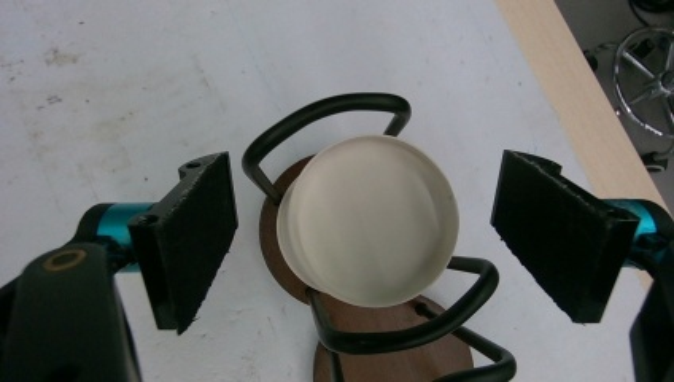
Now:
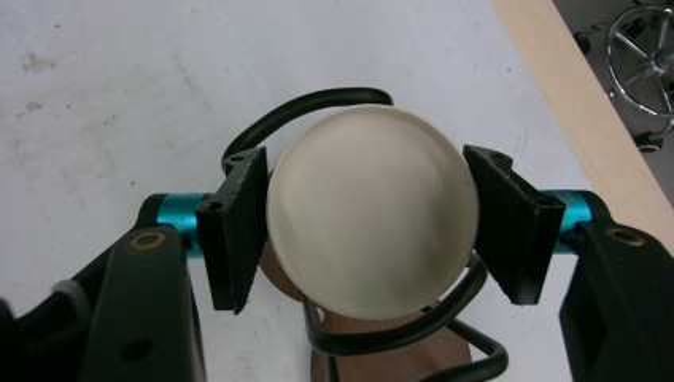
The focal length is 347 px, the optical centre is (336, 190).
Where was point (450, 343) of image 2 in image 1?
[452, 347]
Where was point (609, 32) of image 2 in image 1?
[617, 52]
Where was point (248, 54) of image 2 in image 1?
[265, 58]
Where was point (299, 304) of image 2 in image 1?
[305, 306]
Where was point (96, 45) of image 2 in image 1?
[117, 42]
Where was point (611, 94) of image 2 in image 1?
[617, 113]
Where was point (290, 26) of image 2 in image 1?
[306, 32]
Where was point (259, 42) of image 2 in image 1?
[276, 46]
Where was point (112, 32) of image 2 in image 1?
[133, 31]
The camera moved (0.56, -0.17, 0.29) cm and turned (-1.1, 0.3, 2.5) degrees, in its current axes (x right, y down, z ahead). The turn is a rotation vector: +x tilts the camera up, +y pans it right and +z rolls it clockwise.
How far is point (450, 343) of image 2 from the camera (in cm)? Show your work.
In image 1: (452, 347)
Lens distortion: small
With the camera's turn undone = (452, 347) rotated by (1.1, -0.3, -2.5) degrees = (456, 334)
Shift in y = 334 − 343 = -9 px, too small to triangulate
Depth ≈ 23.1 cm
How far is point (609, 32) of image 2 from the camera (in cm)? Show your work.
In image 1: (617, 52)
Lens distortion: small
With the camera's turn undone = (617, 52) rotated by (1.1, -0.3, -2.5) degrees = (610, 33)
Shift in x = 610 − 609 = 1 px, too small to triangulate
Depth ≈ 96.5 cm
